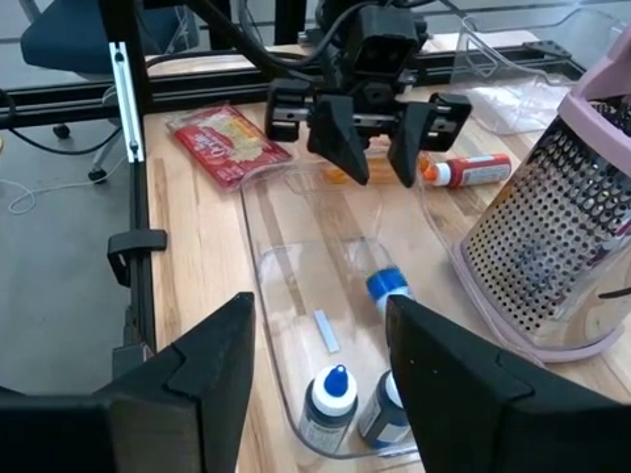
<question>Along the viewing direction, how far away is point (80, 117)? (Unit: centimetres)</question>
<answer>59.1 cm</answer>
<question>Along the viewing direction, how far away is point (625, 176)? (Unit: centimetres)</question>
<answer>29.4 cm</answer>
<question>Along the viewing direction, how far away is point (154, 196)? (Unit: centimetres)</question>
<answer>50.2 cm</answer>
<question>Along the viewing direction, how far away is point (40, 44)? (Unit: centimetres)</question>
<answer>137.3 cm</answer>
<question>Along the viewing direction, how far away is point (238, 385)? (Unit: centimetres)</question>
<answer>8.2 cm</answer>
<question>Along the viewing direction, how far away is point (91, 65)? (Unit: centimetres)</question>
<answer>139.5 cm</answer>
